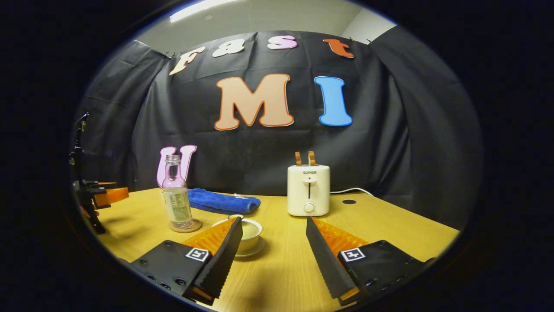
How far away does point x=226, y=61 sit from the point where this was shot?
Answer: Roughly 63.3 cm.
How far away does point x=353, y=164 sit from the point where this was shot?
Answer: Roughly 65.3 cm.
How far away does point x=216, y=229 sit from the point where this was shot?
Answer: Roughly 10.4 cm.
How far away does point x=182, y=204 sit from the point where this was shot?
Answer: Roughly 26.2 cm.
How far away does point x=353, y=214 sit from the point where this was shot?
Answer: Roughly 38.3 cm.
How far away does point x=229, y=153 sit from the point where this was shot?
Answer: Roughly 70.5 cm.
